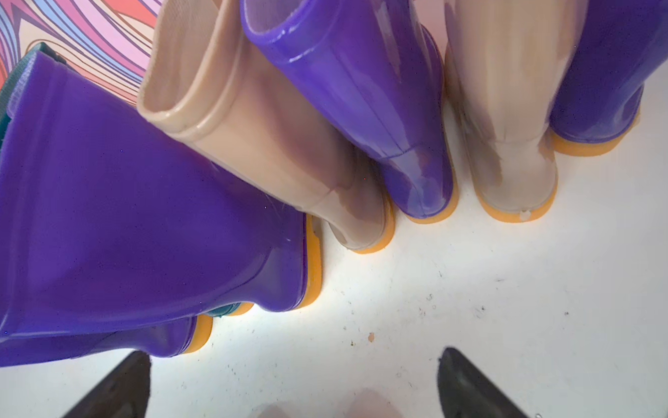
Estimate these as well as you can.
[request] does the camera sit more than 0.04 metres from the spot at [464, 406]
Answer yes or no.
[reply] yes
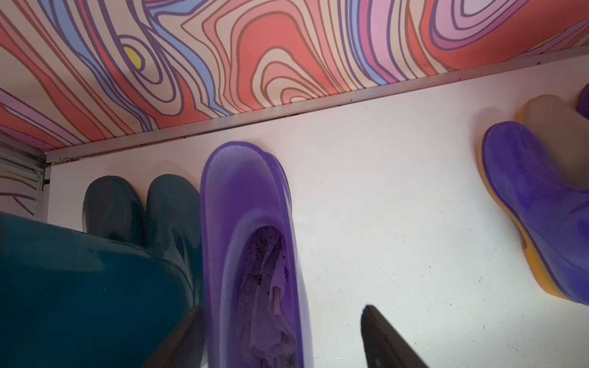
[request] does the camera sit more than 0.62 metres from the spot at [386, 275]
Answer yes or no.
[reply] no
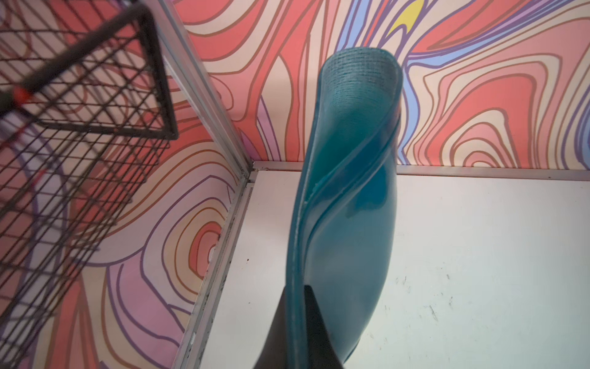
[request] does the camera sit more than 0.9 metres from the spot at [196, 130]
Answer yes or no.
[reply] no
